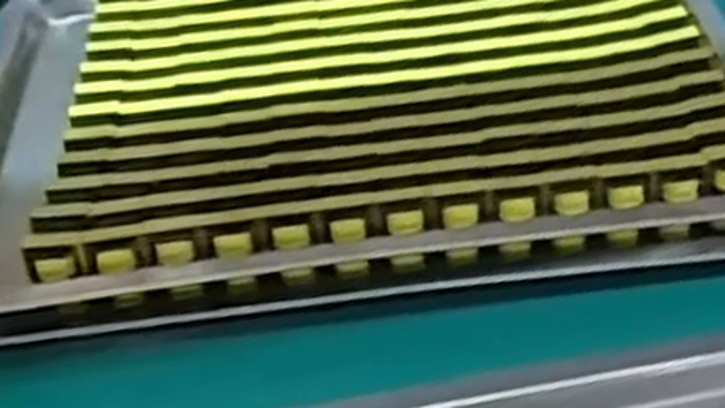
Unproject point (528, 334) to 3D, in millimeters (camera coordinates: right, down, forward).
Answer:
(115, 90, 812)

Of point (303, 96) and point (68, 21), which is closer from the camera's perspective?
point (303, 96)

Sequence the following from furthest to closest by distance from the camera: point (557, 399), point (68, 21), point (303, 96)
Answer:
point (68, 21) > point (303, 96) > point (557, 399)

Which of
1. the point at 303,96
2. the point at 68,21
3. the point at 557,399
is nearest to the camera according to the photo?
the point at 557,399

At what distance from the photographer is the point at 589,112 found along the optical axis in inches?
21.75

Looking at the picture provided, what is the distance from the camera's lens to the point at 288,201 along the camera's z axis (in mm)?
517

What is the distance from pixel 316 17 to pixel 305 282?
0.578 feet

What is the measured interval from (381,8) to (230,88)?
10.2 cm

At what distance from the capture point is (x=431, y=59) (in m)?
0.602

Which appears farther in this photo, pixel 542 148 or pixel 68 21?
pixel 68 21

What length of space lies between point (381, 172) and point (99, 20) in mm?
225

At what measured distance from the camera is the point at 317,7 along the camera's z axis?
65.8cm

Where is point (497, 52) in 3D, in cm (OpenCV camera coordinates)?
(7.0, -7.8, 60.2)

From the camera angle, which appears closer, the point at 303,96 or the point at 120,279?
the point at 120,279

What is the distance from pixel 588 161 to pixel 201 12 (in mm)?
258

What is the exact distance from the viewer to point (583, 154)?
52.3 cm

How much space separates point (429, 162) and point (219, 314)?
11.7cm

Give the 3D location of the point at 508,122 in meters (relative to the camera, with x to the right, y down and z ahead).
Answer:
(0.069, -0.038, 0.547)

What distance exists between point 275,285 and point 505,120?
5.13 inches

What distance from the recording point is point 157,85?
0.609 metres

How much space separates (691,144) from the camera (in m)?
0.525

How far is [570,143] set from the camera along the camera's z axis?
0.530 metres

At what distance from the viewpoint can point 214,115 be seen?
58.3cm
